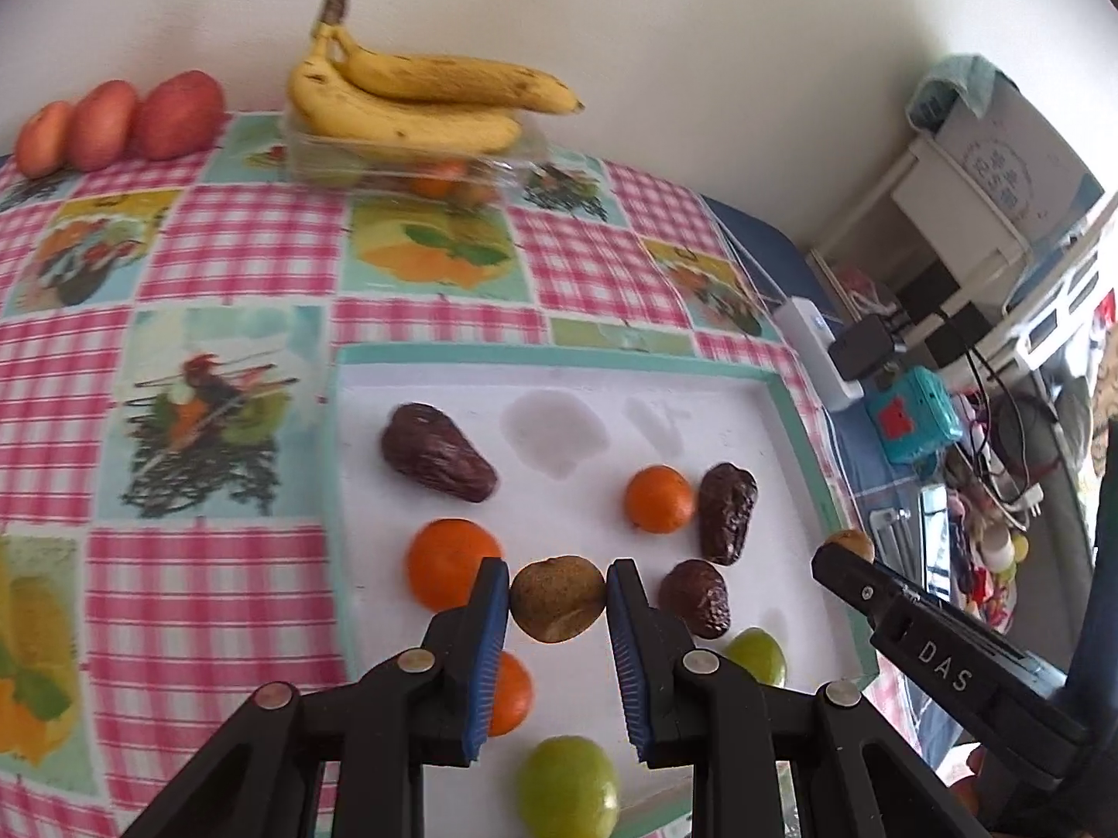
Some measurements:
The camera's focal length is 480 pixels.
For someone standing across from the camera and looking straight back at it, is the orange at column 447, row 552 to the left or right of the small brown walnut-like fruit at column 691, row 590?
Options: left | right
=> right
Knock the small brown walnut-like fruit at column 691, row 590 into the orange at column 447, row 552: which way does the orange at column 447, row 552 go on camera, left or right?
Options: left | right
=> left
